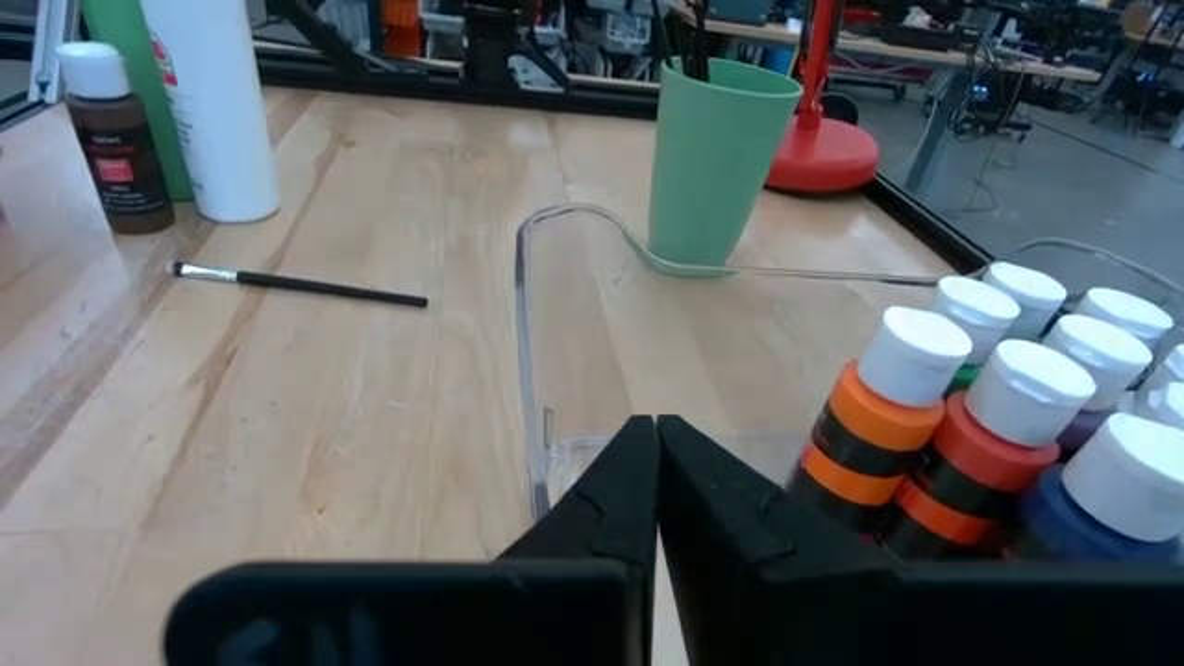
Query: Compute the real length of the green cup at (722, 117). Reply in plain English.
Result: Approximately 13.0 cm.
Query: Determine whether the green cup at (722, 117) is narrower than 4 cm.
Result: No
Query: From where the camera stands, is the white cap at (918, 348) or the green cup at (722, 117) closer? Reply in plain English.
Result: The white cap is in front.
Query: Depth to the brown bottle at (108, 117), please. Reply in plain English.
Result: Around 31.7 cm.
